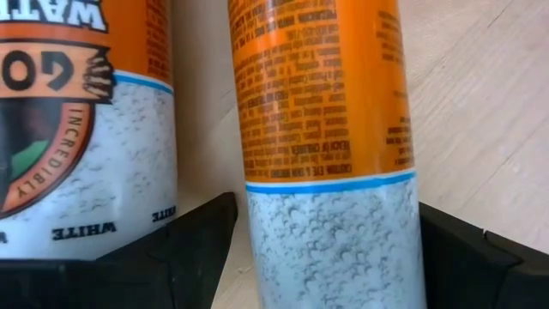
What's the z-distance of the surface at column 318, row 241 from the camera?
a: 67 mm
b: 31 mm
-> a
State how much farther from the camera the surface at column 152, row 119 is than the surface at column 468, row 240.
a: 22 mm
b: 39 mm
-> a
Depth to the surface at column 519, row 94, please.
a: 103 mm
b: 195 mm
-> a
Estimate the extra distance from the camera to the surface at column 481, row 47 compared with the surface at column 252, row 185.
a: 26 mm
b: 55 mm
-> a
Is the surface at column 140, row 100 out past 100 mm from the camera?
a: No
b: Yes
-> a
